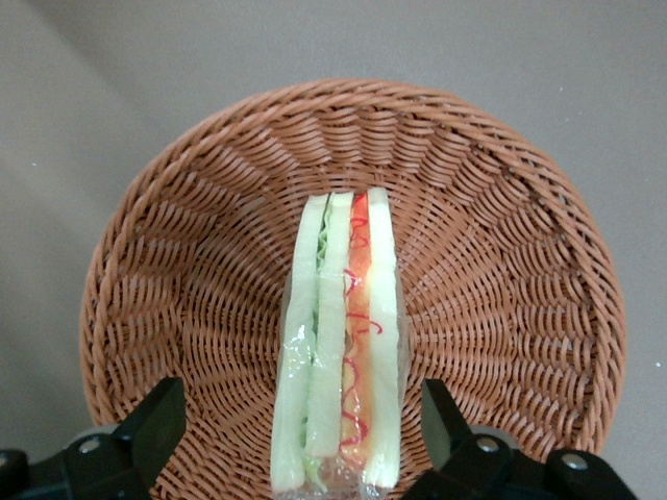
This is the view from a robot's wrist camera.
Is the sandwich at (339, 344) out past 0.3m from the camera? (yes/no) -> No
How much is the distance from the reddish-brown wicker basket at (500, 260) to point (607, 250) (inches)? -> Around 2.3in
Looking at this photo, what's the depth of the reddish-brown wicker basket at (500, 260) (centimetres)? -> Around 25.1cm
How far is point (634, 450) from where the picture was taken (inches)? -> Around 11.0in
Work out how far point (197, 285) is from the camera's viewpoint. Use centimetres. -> Around 25.7cm
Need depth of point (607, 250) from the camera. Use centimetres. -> Around 20.7cm
